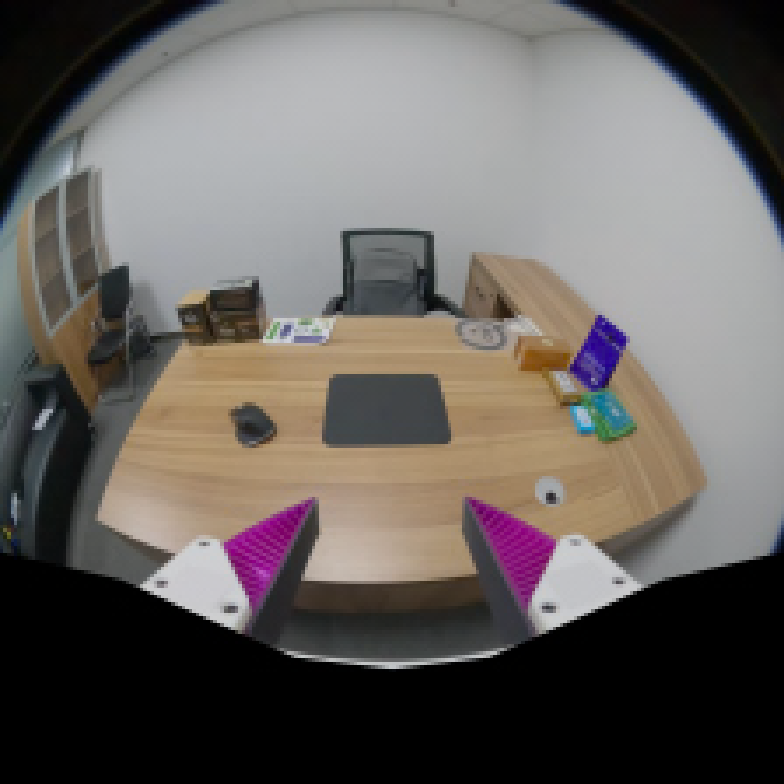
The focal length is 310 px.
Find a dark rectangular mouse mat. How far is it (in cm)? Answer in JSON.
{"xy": [383, 411], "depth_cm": 64.5}
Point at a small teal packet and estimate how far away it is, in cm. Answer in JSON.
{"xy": [586, 418], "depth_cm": 63.3}
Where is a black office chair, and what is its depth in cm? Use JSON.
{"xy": [386, 271], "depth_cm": 122.3}
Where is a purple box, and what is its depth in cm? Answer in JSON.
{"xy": [603, 348], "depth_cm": 68.3}
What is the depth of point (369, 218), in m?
1.684
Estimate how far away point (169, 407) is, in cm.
60.6
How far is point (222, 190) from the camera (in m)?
1.403
